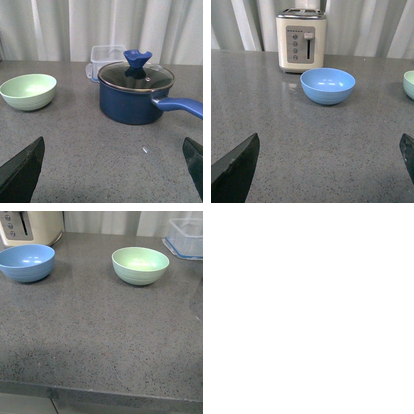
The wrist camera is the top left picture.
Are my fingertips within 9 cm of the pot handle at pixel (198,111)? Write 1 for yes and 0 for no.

0

